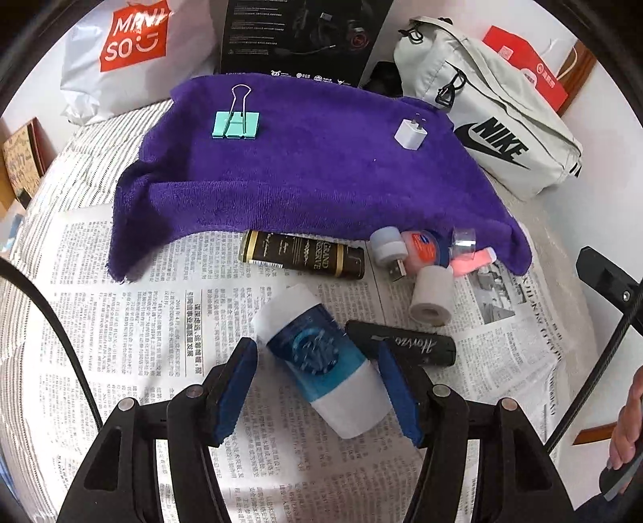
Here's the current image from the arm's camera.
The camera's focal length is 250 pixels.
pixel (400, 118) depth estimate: 27 centimetres
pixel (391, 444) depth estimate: 12 centimetres
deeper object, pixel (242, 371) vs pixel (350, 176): pixel (350, 176)
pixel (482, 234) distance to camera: 18 centimetres
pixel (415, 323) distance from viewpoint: 16 centimetres
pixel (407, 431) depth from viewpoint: 7 centimetres
